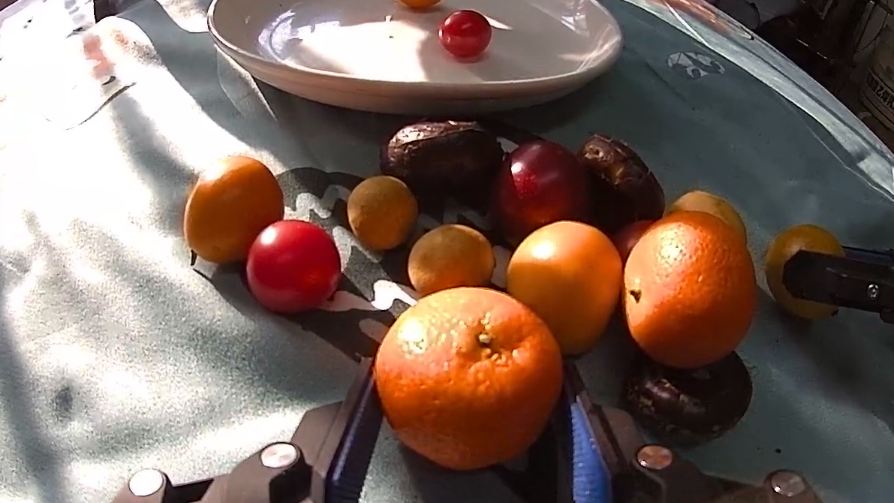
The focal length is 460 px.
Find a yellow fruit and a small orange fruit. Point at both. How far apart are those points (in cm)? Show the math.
Yellow fruit: pixel (383, 210), depth ≈ 15.7 cm
Small orange fruit: pixel (467, 369), depth ≈ 9.6 cm
Offset across the image ≈ 4.8 cm
Depth offset = 15.7 − 9.6 = 6.1 cm
Straight-line distance = √(offset across the image² + depth offset²) = √(4.8² + 6.1²) = 7.8 cm
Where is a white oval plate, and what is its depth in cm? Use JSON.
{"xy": [317, 23], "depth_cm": 26.5}
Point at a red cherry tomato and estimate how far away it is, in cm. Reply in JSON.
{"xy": [292, 271], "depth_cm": 13.3}
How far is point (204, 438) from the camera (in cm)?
11.2
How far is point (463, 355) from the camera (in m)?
0.098
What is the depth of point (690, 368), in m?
0.120
